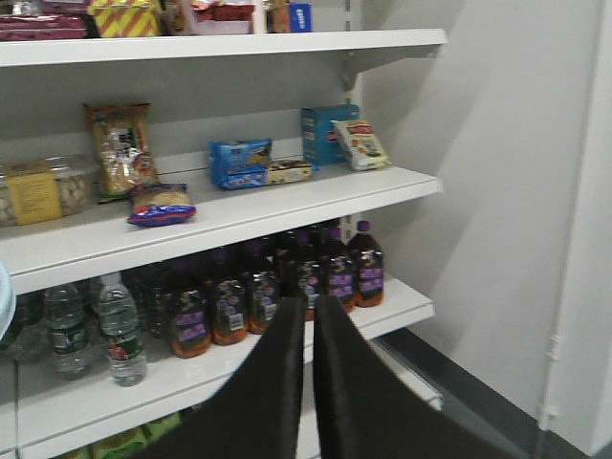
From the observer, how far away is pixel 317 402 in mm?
103

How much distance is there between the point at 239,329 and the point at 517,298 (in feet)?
2.20

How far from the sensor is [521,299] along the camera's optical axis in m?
1.14

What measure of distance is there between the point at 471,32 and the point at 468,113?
0.18 metres

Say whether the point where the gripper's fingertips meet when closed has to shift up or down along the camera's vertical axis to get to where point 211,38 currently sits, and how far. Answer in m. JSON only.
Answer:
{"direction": "up", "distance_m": 0.305}

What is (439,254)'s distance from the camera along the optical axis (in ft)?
4.42

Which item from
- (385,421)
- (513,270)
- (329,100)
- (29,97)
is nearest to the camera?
(385,421)

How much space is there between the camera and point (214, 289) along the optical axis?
954mm

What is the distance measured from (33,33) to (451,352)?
1265 millimetres

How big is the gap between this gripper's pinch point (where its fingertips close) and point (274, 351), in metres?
0.03

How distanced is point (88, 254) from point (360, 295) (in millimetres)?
595

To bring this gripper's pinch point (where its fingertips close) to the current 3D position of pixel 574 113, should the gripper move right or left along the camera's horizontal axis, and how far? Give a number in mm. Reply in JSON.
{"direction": "right", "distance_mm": 515}

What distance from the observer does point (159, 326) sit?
97.6cm

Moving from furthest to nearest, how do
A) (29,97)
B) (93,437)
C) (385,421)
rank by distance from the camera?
(29,97)
(93,437)
(385,421)

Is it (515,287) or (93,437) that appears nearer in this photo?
(93,437)

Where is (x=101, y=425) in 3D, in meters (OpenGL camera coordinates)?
(-0.346, -0.357, -0.805)

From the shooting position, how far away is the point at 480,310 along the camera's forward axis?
125.7 centimetres

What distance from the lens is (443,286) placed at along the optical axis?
1.36m

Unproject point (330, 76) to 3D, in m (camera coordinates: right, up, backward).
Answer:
(0.065, 0.373, -1.274)

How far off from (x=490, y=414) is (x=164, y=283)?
95.2cm

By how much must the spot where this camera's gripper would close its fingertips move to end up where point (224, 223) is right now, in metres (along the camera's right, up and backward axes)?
(-0.146, 0.014, -0.718)

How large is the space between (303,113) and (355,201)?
1.236 ft

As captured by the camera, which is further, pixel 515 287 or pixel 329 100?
pixel 329 100

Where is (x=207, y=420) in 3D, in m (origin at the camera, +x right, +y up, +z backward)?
(-0.014, -0.029, -0.066)

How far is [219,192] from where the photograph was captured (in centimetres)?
101.6

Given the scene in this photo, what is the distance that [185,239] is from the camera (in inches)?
31.22

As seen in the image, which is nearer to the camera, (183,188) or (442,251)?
(183,188)
